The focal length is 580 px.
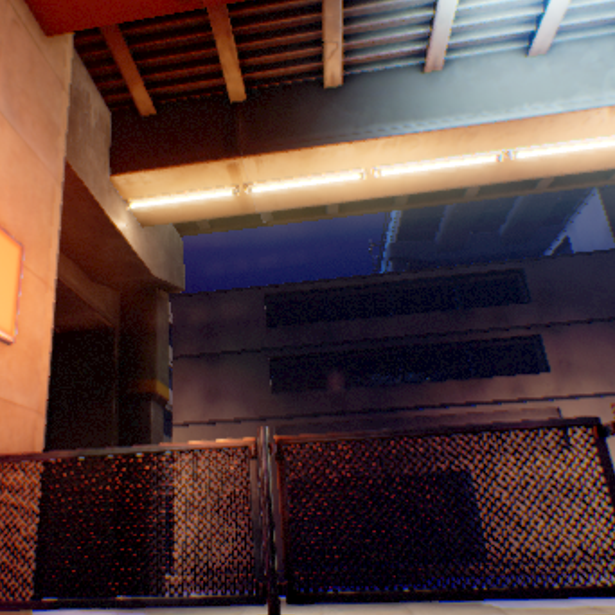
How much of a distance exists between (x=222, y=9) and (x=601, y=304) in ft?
72.5

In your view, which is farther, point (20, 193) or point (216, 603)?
point (20, 193)

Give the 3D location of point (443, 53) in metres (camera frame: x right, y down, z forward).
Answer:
(2.25, -4.41, 10.21)

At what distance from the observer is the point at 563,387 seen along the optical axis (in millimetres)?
24745

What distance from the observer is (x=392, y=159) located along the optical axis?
35.8 ft

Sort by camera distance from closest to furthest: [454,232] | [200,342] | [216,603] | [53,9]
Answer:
[216,603] < [53,9] < [200,342] < [454,232]

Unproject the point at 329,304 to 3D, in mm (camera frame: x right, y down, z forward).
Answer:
(843, -200, 27352)

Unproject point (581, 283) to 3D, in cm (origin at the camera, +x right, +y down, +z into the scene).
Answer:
(1121, -112, 2614)

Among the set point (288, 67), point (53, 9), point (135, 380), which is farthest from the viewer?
point (135, 380)

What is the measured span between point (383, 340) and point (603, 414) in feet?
28.1

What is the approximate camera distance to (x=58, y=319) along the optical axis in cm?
1299

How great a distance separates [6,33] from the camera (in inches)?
236

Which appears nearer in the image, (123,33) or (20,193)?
(20,193)

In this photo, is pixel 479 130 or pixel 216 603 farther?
pixel 479 130

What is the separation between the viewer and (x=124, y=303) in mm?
14457

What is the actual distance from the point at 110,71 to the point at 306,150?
3.86 meters

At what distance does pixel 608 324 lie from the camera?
25532mm

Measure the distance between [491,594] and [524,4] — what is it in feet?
30.5

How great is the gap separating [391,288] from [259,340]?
6.32 meters

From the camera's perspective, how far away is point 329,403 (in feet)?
81.3

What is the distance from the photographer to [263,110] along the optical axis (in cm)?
1055

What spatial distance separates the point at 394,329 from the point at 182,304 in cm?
963

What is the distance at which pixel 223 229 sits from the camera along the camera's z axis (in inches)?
625
